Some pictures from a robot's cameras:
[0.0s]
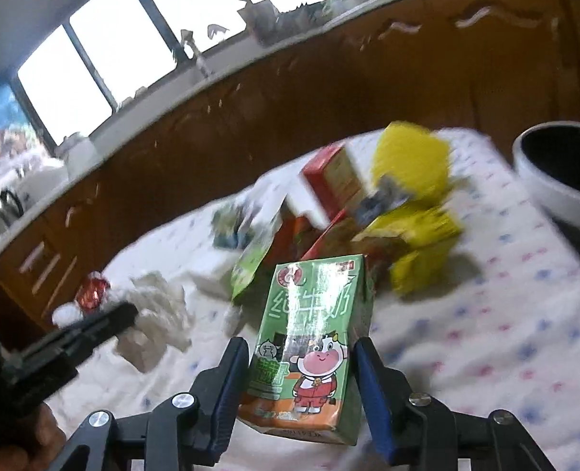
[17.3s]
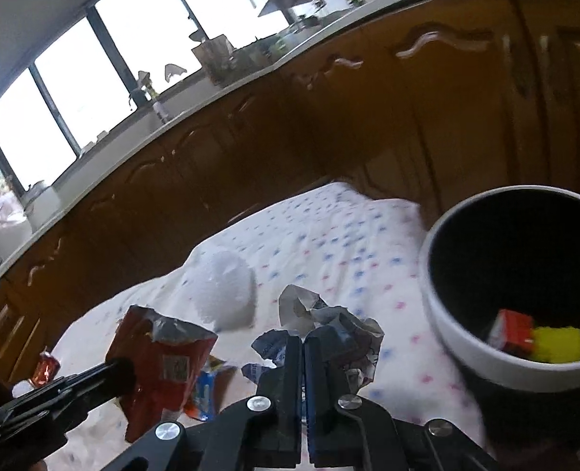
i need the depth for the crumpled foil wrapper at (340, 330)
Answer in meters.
Around 0.126 meters.
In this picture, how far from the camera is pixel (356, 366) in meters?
Around 0.123 meters.
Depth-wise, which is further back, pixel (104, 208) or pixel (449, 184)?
Pixel (104, 208).
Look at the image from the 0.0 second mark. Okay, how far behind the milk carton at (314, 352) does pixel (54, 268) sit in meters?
Around 0.687 meters.
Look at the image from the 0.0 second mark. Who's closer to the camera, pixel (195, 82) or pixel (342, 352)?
Pixel (342, 352).
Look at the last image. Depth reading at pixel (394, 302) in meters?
Around 0.221 meters.
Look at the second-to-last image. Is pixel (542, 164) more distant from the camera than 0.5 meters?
No.
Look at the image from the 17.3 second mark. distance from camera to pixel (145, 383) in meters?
Around 0.145 meters.
